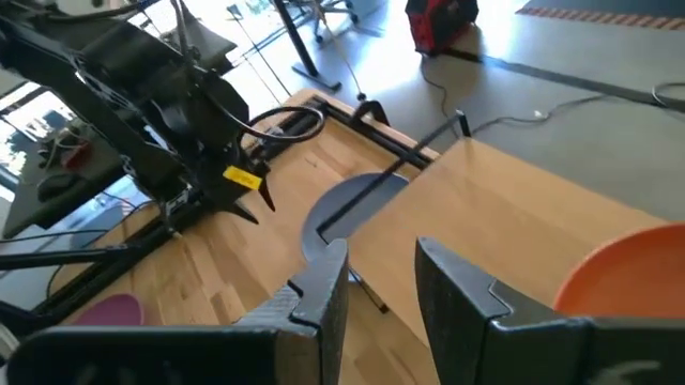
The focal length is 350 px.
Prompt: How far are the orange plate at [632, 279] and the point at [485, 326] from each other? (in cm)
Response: 20.8cm

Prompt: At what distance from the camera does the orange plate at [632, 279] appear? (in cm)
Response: 20.7cm

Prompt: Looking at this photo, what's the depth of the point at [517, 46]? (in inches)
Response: 85.3in

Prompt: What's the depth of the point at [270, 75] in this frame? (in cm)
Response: 309.8cm

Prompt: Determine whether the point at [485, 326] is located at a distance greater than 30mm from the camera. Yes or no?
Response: Yes

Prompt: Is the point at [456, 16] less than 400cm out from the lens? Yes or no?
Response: Yes

